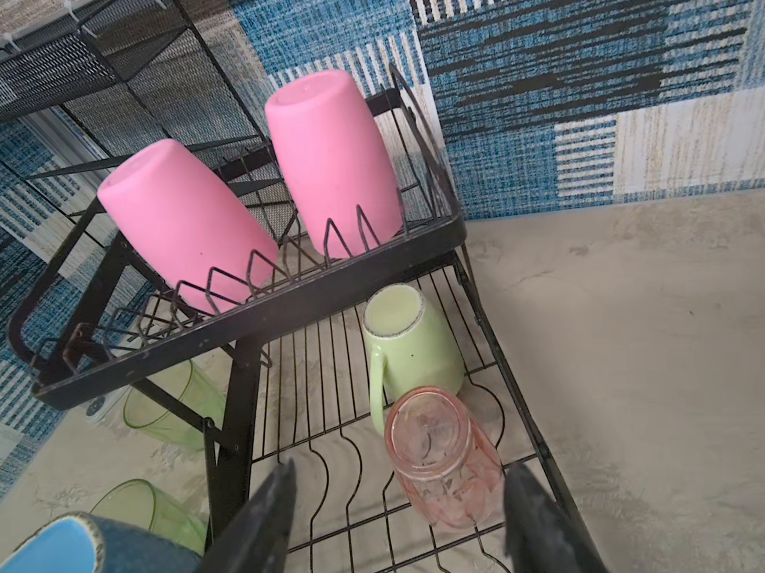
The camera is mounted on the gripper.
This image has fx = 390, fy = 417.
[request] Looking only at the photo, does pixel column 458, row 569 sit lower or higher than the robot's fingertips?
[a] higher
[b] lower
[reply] b
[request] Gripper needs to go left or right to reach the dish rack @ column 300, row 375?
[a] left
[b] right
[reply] a
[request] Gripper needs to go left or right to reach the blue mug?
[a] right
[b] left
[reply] b
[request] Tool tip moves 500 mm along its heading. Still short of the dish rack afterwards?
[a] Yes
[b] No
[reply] b
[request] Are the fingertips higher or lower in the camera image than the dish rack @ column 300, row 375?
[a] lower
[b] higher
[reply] a
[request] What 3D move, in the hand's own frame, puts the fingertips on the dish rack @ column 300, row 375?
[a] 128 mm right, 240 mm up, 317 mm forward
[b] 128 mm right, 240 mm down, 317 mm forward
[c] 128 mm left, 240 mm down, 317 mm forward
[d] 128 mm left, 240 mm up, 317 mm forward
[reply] c
